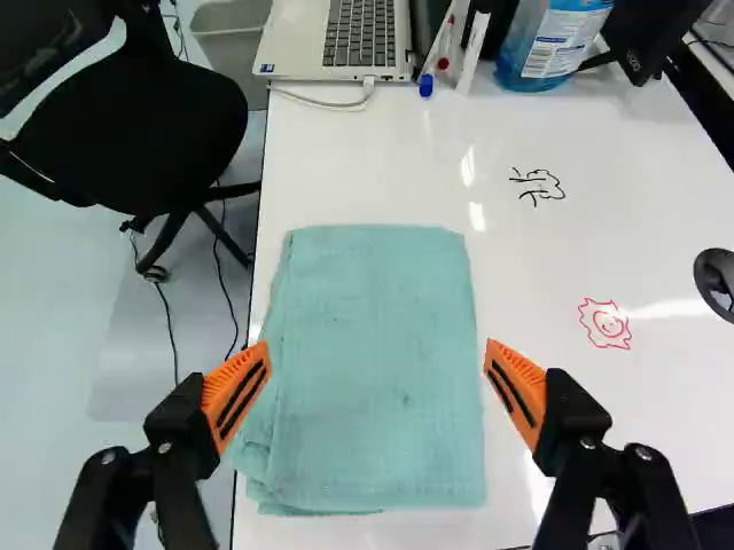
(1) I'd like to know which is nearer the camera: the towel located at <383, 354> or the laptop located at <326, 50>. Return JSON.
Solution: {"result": "towel"}
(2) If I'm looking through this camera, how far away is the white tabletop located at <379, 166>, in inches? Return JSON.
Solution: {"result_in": 13.0}
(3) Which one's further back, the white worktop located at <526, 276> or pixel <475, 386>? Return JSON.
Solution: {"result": "white worktop located at <526, 276>"}
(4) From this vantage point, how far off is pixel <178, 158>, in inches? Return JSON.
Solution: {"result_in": 23.9}
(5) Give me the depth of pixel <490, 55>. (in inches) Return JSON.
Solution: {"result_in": 15.7}
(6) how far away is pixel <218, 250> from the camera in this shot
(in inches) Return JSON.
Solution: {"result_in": 46.1}
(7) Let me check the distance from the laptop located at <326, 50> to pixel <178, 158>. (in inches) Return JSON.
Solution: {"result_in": 17.2}
